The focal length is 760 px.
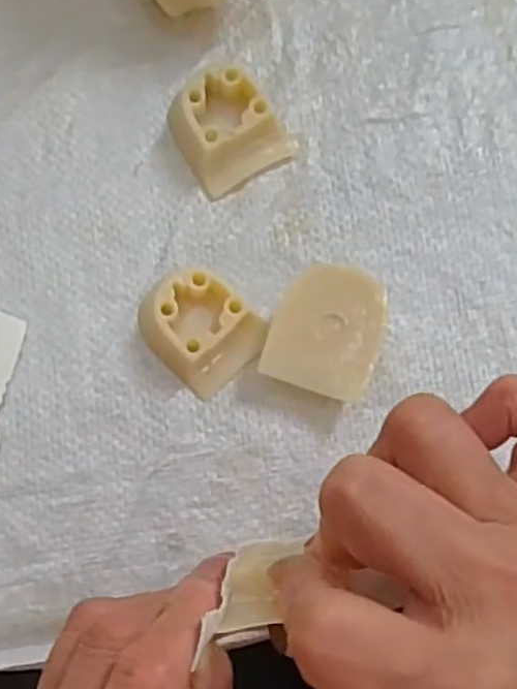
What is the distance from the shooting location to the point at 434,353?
298 mm

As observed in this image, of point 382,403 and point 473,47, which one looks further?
point 473,47

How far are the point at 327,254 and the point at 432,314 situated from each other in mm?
47

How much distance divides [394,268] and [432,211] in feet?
0.09

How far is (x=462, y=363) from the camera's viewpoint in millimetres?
298

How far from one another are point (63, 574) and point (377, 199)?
188mm

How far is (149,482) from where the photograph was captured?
0.27m

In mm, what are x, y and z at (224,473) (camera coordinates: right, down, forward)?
(-13, 49, 277)

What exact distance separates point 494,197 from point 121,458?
17.7 cm

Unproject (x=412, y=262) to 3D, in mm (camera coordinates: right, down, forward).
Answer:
(58, -29, 309)

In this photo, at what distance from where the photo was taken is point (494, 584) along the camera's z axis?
0.16 metres

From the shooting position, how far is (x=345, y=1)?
1.108 feet

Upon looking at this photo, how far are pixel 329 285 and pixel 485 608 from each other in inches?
5.92

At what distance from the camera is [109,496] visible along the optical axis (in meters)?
0.27

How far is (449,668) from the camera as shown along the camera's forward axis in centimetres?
14.4

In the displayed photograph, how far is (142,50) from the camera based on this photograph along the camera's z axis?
326 mm

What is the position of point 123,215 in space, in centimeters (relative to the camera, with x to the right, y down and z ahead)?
(-5.4, -4.9, 30.6)

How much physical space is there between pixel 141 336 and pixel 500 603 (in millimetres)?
175

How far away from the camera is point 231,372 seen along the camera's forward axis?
11.34 inches
